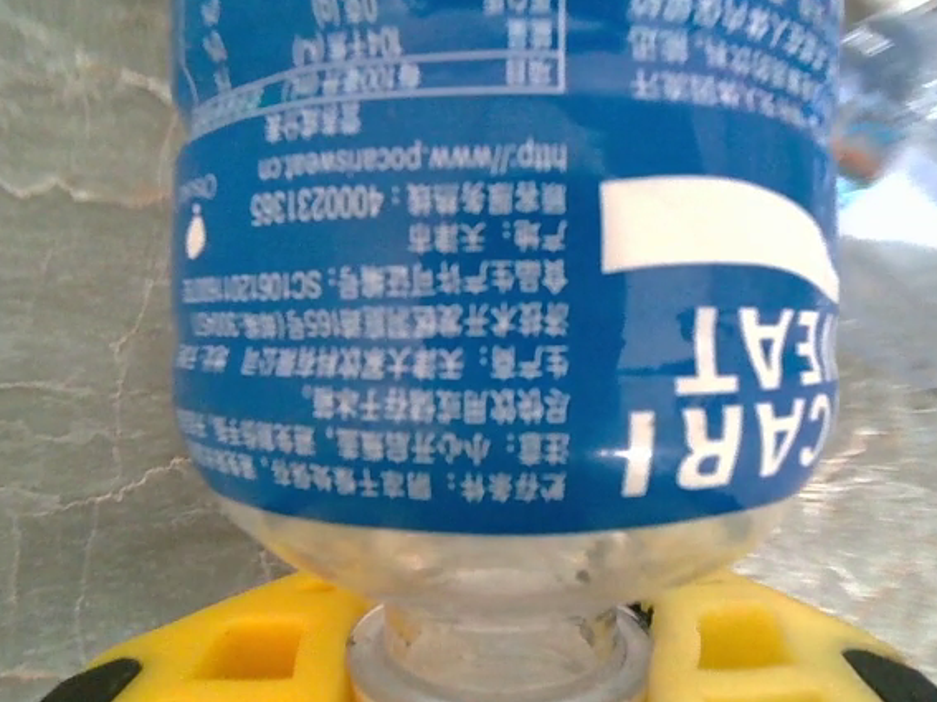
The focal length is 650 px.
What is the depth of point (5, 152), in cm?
10.3
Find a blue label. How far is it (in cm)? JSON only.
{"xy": [506, 284], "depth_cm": 5.5}
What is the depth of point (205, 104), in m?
0.07
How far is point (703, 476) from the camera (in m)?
0.06
